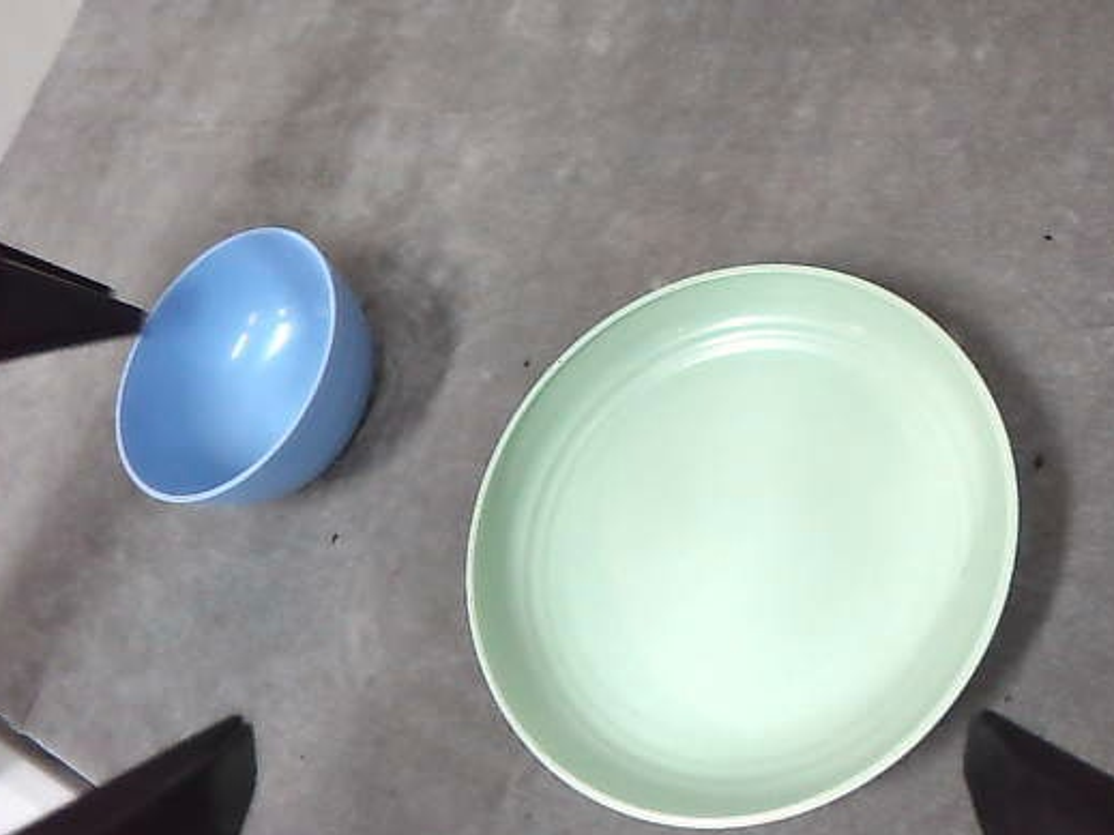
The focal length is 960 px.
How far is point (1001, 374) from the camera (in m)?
0.329
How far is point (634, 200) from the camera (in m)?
0.427
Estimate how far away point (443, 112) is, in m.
0.506
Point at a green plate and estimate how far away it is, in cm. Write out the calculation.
Location: (743, 537)
Edge pixels: (742, 269), (742, 823)
Span in the image = 823 - 269 = 554 px
Actual span ~ 19.4 cm
Distance = focal length * actual span / span in the image = 960 * 19.4 / 554 = 33.6 cm
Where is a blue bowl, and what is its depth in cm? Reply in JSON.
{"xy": [245, 381], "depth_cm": 49.8}
